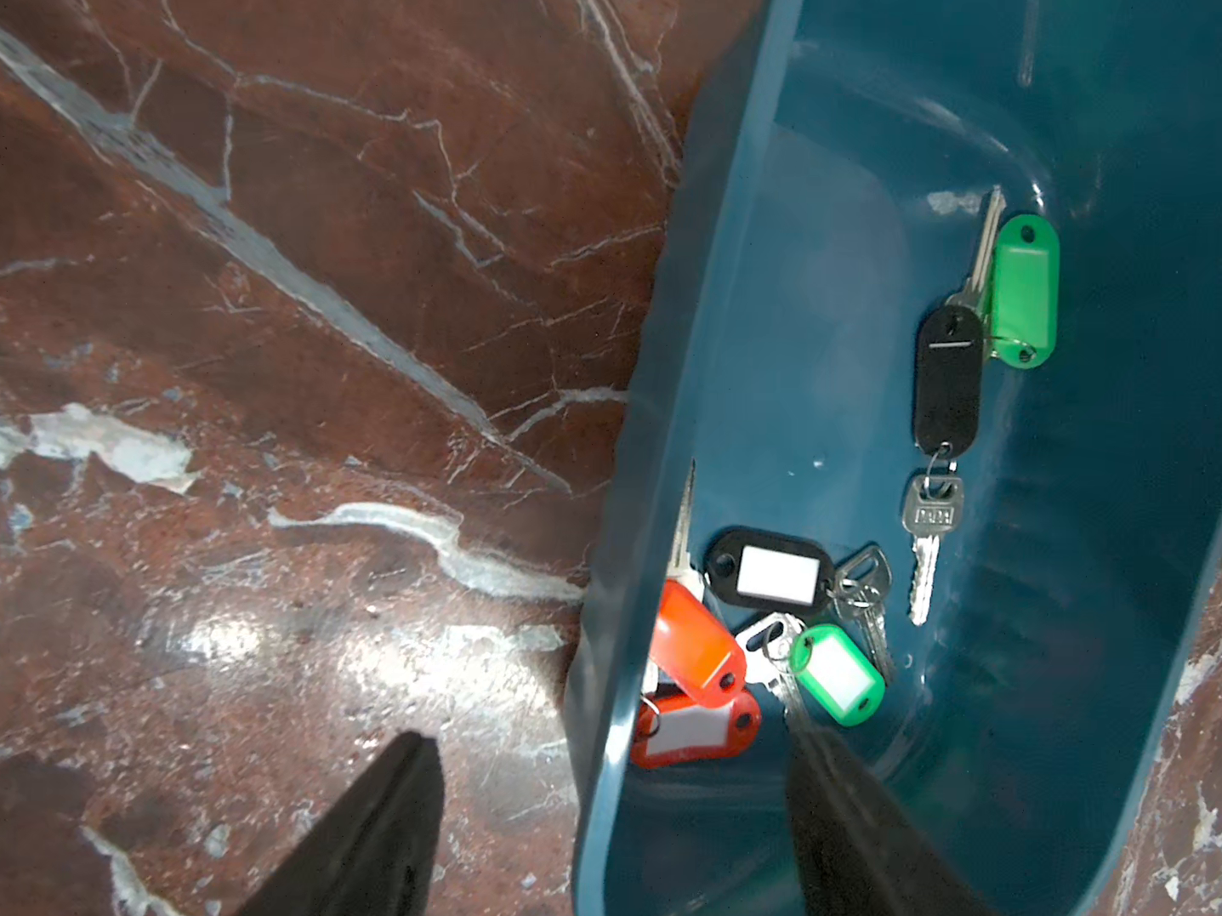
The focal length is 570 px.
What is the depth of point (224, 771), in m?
0.149
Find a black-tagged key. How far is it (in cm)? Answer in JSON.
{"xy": [953, 328], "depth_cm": 19.1}
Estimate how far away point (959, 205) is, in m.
0.189
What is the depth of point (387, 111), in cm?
13.8
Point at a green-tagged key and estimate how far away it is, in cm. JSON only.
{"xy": [834, 668], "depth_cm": 19.5}
